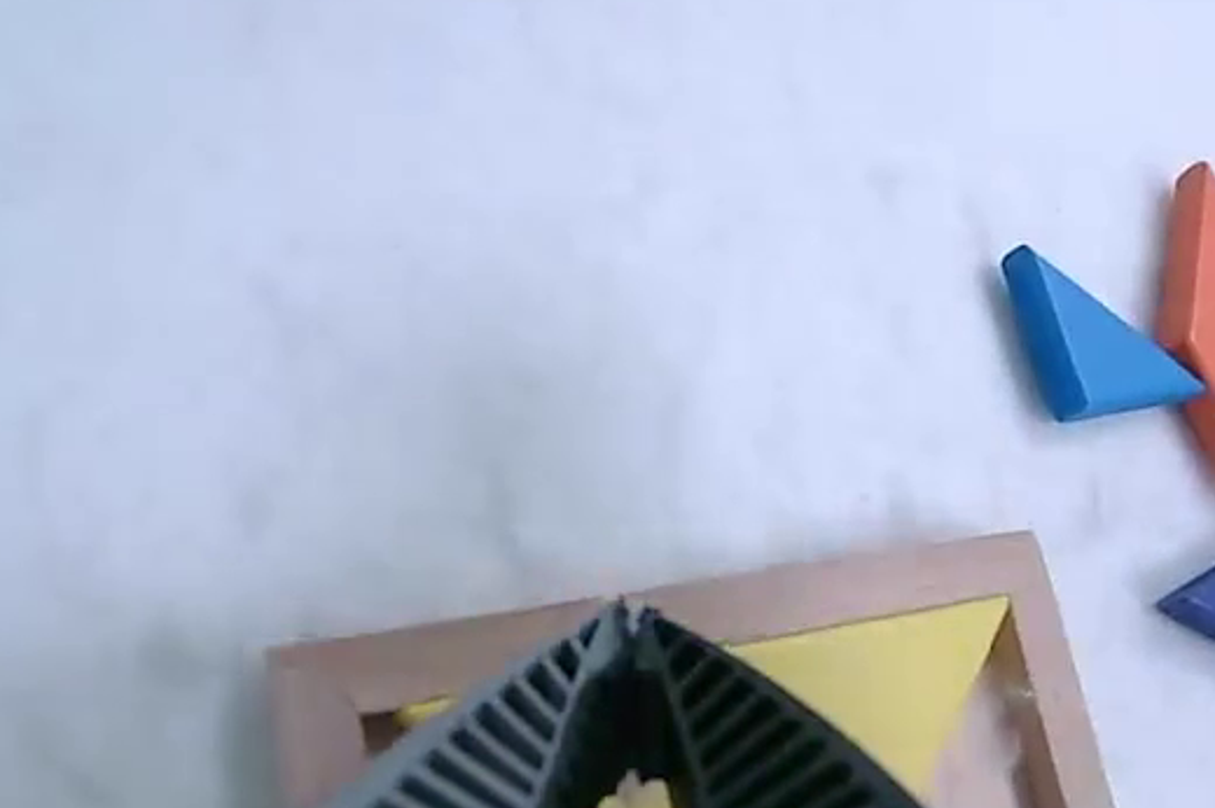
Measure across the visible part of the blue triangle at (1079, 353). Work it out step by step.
Actual size ≈ 2.0 cm
Endpoints: (1042, 402), (1112, 311)
Size in pixels = √((1112 - 1042)² + (402 - 311)²) = 115 px
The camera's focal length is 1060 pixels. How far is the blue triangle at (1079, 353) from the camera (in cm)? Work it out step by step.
Distance from the camera = focal length × actual size / size in pixels = 1060 × 2.0 / 115 = 18.4 cm
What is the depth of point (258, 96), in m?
0.141
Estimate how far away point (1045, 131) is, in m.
0.195
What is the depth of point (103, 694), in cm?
11.8
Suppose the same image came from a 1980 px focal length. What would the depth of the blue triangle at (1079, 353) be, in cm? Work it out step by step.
Distance from the camera = focal length × actual size / size in pixels = 1980 × 2.0 / 115 = 34.4 cm
